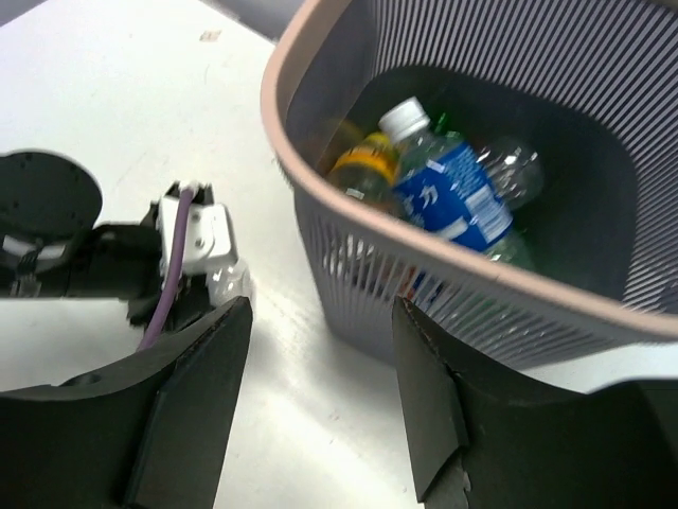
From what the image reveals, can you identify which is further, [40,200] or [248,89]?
[248,89]

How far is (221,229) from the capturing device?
11.52 inches

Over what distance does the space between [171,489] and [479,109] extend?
367mm

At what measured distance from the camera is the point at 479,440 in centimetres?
6.1

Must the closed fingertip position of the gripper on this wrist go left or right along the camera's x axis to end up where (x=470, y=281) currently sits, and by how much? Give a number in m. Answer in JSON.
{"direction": "right", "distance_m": 0.057}

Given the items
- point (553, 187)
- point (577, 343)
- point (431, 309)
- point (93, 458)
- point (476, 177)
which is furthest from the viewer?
point (553, 187)

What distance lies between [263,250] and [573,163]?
1.079 feet

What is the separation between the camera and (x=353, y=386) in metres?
0.428

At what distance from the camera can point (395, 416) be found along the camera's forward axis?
1.366 feet

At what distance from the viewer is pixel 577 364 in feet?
1.452

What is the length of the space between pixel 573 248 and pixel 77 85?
67.4 centimetres

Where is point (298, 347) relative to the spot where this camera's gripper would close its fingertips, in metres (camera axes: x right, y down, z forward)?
(-0.038, 0.076, 0.294)

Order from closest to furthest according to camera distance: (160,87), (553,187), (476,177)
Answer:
1. (476,177)
2. (553,187)
3. (160,87)

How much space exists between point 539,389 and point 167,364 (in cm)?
7.2

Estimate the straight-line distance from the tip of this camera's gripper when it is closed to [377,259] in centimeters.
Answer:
4.3

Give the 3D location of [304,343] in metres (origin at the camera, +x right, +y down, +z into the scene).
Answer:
(-0.037, 0.088, 0.446)

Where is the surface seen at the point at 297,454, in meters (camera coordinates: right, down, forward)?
(-0.041, 0.187, 0.400)

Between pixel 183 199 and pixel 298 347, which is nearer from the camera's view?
pixel 183 199

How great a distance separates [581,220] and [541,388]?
32.2cm

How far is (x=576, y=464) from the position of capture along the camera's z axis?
4.2 cm

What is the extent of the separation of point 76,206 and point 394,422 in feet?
1.094

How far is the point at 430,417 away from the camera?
9.2 centimetres

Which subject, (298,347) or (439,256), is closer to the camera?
(439,256)

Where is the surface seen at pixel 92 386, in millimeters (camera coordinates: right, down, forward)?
(-42, 21, 70)

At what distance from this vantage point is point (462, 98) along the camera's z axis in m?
0.358

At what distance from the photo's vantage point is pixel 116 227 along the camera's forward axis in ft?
1.032

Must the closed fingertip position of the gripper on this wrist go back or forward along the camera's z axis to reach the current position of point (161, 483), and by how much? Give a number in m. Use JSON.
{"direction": "back", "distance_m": 0.072}
